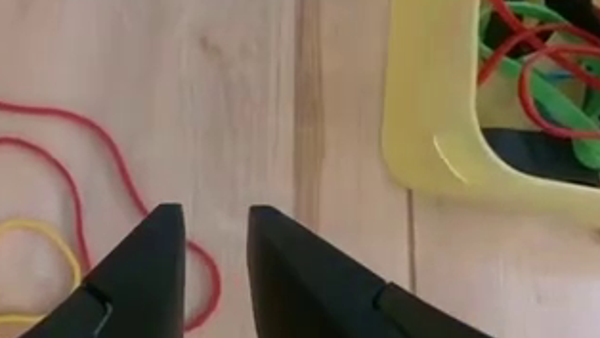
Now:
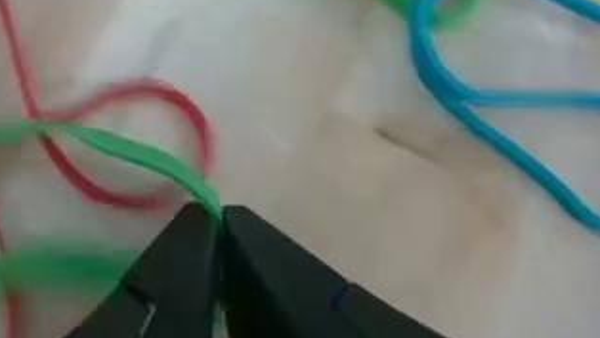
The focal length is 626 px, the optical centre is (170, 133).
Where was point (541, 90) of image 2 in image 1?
out of view
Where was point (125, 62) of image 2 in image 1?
out of view
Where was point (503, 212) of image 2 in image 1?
out of view
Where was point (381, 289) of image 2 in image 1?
[1, 1]
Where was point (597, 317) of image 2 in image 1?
out of view
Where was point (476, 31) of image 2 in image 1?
out of view
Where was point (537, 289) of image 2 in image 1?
out of view
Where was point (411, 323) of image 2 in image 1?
on the gripper
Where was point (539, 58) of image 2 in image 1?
out of view
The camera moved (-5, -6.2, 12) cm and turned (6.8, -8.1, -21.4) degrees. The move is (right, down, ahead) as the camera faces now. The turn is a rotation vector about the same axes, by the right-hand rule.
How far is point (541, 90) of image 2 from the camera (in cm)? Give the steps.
Same point in image 1: out of view, so can't triangulate
Depth by eye ≈ 12.9 cm
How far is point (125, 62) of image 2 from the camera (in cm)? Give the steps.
Same point in image 1: out of view, so can't triangulate
Depth by eye ≈ 11.9 cm
